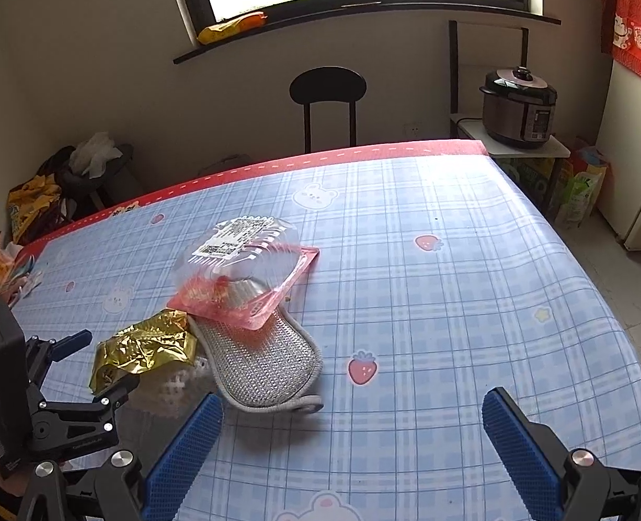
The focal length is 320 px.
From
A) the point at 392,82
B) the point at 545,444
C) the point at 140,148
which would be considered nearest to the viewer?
the point at 545,444

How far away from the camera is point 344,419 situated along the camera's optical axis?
0.234 metres

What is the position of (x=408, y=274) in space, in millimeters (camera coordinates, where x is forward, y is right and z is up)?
(316, 88, -13)

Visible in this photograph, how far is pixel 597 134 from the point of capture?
45.25 inches

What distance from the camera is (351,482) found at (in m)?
0.198

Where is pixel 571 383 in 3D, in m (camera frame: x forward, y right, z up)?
(0.185, 0.199, -0.093)

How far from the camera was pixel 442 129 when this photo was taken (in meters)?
1.280

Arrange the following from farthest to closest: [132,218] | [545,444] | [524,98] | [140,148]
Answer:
[140,148] → [524,98] → [132,218] → [545,444]

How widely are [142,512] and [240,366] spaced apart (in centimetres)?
21.0

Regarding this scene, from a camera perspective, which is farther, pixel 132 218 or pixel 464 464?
pixel 132 218

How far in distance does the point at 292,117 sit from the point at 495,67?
2.916 ft

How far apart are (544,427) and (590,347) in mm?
200

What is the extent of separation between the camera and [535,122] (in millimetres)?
834

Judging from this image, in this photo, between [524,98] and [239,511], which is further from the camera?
[524,98]

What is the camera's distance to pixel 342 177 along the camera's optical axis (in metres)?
0.457

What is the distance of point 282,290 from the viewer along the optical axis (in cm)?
30.7

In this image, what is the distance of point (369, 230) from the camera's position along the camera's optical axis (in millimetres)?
370

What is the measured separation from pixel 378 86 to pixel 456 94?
0.336 m

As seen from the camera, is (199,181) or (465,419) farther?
(199,181)

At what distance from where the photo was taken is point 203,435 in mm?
91

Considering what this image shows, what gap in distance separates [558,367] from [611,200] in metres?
1.529

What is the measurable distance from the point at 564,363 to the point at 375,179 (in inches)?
13.02

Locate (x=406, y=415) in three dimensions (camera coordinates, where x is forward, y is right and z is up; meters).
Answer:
(0.224, 0.066, -0.120)
